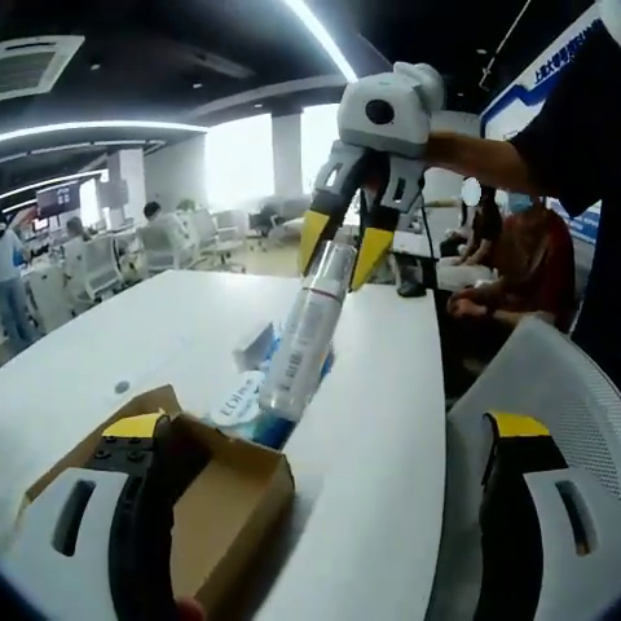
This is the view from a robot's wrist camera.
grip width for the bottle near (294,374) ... 1.2 inches
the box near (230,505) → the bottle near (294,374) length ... 9.8 inches
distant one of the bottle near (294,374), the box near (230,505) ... The box
